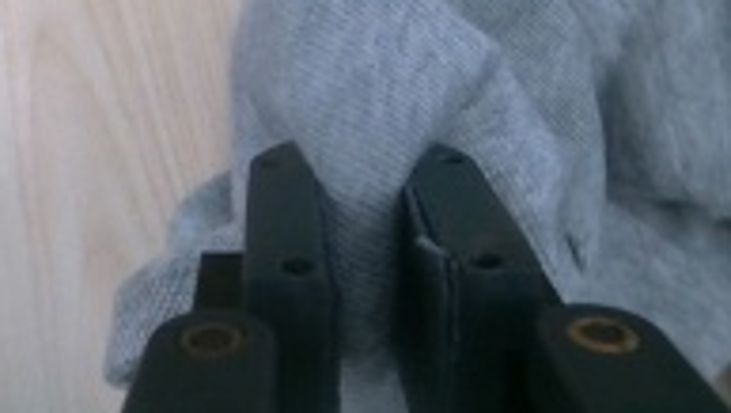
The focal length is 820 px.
Q: From this vantage point, how far off is the grey sock at (543, 107)? Measure in cm. No need to be exact.
A: 12 centimeters
Q: From this vantage point, how far off is the spot at pixel (532, 111)? Measure in cm. No need to be exact.
A: 12 centimeters
Q: From this vantage point, how far off is the spot at pixel (535, 107)? Measure in cm. No need to be exact.
A: 12 centimeters
Q: From this vantage point, how far off is the spot at pixel (119, 278)? Measure in cm. No need to be exact.
A: 16 centimeters
Q: From this vantage point, how far off is the spot at pixel (706, 270)? Measure in cm. No need to be exact.
A: 13 centimeters
Q: From this vantage point, how far off is the spot at pixel (198, 198)? Measure in cm. No need to be exact.
A: 15 centimeters
